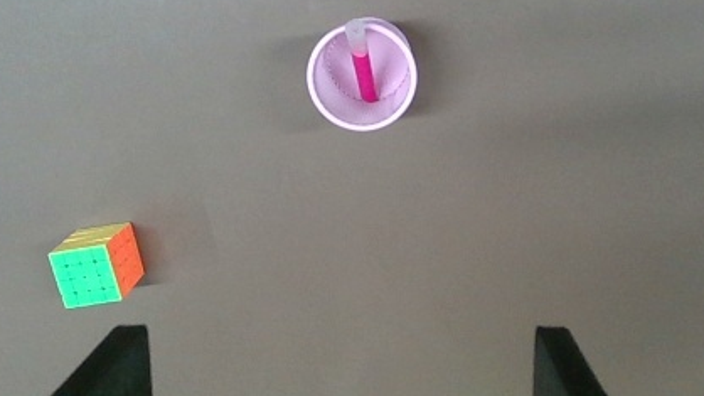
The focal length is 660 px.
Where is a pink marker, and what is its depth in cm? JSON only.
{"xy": [354, 29], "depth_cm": 54.5}
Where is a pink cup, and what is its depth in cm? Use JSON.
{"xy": [332, 78], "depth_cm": 61.6}
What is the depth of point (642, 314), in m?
0.680
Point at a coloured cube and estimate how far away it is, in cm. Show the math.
Pixel: (96, 265)
Edges: (87, 229), (105, 301)
Size in the image = √((105 − 87)² + (301 − 229)²) = 74 px
Actual size ≈ 7.6 cm
Distance = focal length × actual size / size in the image = 660 × 7.6 / 74 = 67.8 cm
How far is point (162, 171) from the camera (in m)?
0.667
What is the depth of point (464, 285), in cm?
68.1
